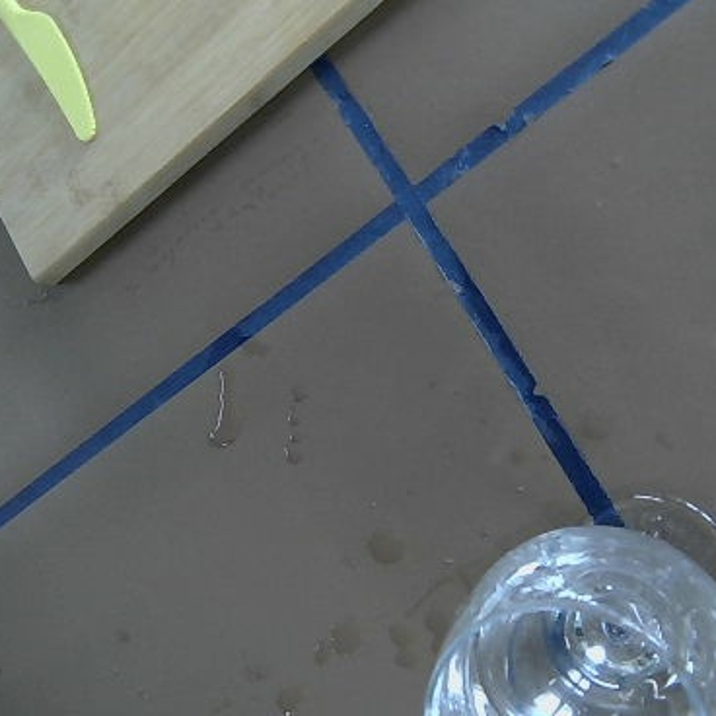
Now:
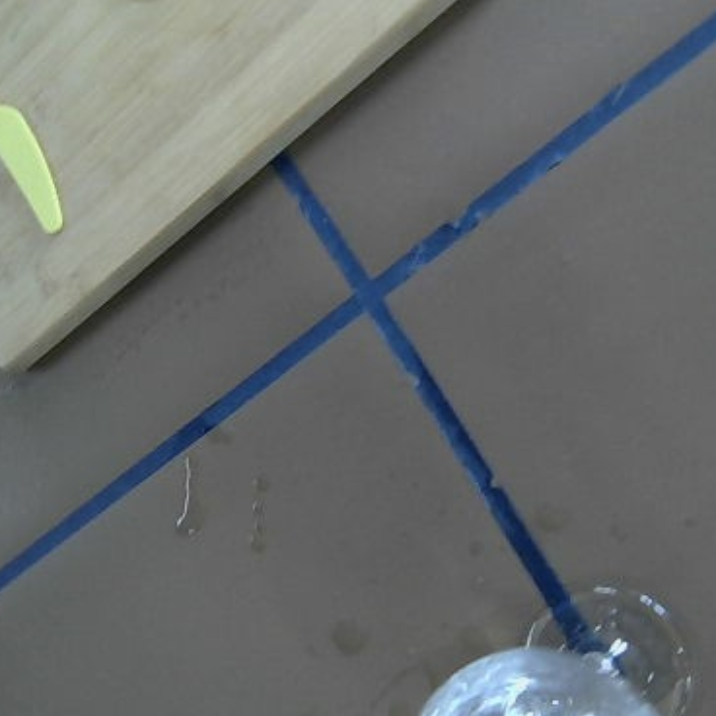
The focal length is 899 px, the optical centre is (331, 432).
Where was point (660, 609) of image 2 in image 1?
[706, 518]
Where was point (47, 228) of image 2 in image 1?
[80, 136]
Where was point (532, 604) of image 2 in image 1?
[574, 512]
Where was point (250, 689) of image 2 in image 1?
[283, 600]
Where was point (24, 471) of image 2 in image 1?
[56, 385]
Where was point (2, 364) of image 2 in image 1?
[34, 276]
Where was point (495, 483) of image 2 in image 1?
[538, 391]
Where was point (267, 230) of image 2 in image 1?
[307, 136]
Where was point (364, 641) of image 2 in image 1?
[400, 551]
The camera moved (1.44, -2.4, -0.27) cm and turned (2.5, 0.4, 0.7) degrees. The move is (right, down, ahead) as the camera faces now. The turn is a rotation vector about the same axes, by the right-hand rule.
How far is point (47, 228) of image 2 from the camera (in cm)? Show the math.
In image 1: (80, 136)
Lens distortion: small
With the camera's turn undone = (80, 136) rotated by (-2.5, -0.4, -0.7) degrees = (73, 181)
Shift in y = 181 − 228 = -47 px
Pixels from centre = 181 − 432 = -251 px
Depth = (focal length × move down − pixels from centre × move ahead) ÷ shift = (899 × (-2.4) − (-251) × (-0.27)) ÷ (-47) = (-2157.6 − 67.77) ÷ (-47) = -2225.37 ÷ (-47) = 47.3 cm
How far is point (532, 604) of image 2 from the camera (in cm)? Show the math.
In image 1: (574, 512)
Lens distortion: small
With the camera's turn undone = (574, 512) rotated by (-2.5, -0.4, -0.7) degrees = (570, 549)
Shift in y = 549 − 604 = -55 px
Pixels from centre = 549 − 432 = 117 px
Depth = (focal length × move down − pixels from centre × move ahead) ÷ shift = (899 × (-2.4) − 117 × (-0.27)) ÷ (-55) = (-2157.6 − (-31.59)) ÷ (-55) = -2126.01 ÷ (-55) = 38.7 cm
